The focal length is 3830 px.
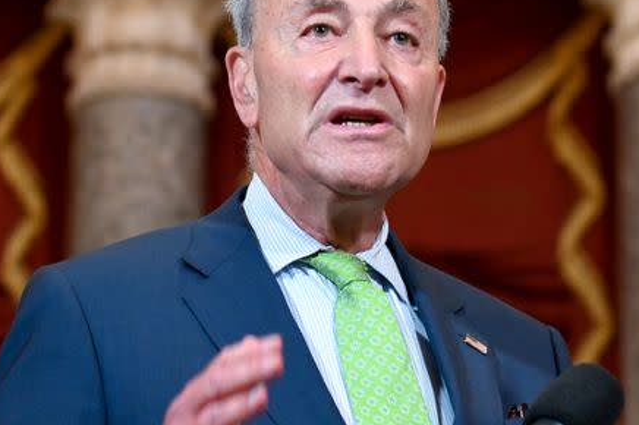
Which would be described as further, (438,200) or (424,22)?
(438,200)

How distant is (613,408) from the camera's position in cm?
399

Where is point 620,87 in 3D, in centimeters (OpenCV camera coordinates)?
(101, -42, 1286)

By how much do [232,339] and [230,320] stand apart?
0.15ft

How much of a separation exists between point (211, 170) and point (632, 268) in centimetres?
220

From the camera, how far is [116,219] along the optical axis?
41.9 feet

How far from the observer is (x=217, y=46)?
46.4 ft

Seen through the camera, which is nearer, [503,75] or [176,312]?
[176,312]

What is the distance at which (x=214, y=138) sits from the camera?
46.4 feet

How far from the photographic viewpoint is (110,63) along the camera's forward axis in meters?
13.2

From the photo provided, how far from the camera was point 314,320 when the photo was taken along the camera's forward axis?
469cm

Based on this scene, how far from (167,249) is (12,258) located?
29.1 ft

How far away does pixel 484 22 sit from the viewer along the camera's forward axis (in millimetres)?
13995

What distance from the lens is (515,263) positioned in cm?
1334

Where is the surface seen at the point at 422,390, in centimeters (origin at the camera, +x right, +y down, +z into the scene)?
(12, 22, 462)

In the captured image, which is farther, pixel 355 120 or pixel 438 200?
pixel 438 200

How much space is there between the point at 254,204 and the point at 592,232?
28.0ft

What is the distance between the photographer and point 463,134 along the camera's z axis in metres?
13.8

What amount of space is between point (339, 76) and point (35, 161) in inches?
365

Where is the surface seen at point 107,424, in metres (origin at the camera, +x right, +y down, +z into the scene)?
(-0.24, 0.24, 4.33)

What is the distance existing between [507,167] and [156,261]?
9.11m
